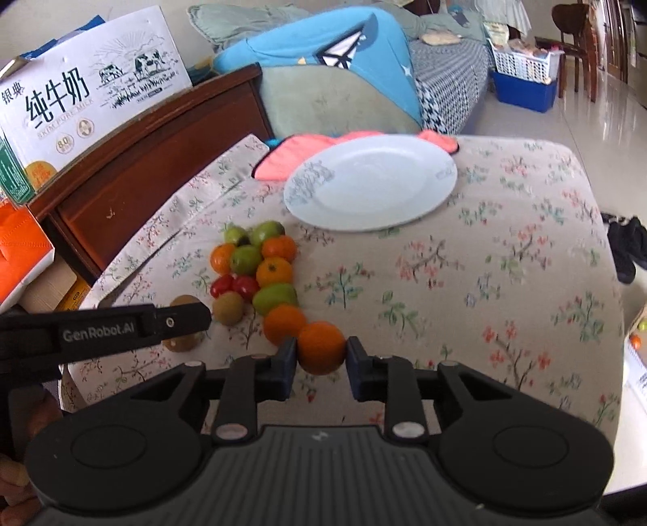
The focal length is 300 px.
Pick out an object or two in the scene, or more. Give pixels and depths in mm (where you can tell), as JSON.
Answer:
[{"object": "milk carton", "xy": [81, 105]}, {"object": "orange", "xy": [322, 346], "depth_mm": 131}, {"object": "plate", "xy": [372, 182], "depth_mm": 339}, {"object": "blue garment", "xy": [383, 55], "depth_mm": 384}]

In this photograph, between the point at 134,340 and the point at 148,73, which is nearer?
the point at 134,340

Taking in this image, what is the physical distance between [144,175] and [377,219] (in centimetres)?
35.7

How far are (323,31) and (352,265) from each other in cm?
42.6

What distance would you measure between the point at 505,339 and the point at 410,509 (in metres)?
0.181

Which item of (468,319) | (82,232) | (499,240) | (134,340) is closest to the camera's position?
(134,340)

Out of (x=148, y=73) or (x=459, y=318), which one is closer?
(x=459, y=318)

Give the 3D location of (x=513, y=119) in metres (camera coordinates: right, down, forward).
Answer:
(1.000, -0.784, 1.159)

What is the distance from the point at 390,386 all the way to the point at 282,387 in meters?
0.036

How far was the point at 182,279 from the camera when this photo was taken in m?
0.318

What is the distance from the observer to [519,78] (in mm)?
1134

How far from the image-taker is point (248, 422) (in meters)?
0.060

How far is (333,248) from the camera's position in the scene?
0.922 ft

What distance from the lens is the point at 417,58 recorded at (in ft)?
2.759

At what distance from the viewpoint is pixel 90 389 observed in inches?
9.08

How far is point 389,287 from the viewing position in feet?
0.763

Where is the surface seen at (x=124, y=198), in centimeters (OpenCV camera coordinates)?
(-29.1, -11.0, 37.4)

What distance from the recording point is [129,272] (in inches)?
13.87
